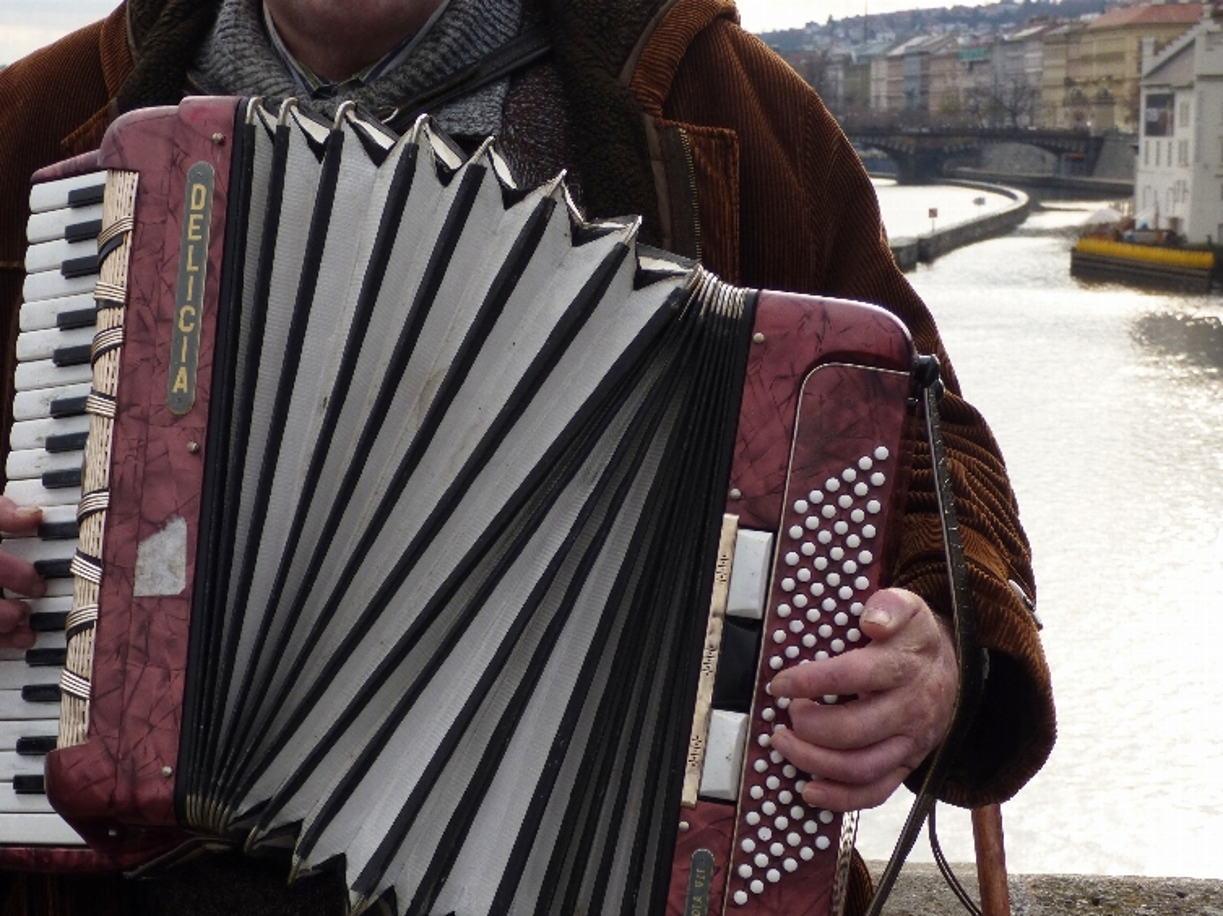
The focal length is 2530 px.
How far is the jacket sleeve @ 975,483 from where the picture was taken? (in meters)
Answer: Roughly 1.504 m
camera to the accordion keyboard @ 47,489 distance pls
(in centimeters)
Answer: Roughly 143.9 cm
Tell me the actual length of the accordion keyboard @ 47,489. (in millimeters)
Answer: Roughly 379 mm
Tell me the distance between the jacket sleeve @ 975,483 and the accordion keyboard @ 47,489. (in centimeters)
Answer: Roughly 54.5 cm
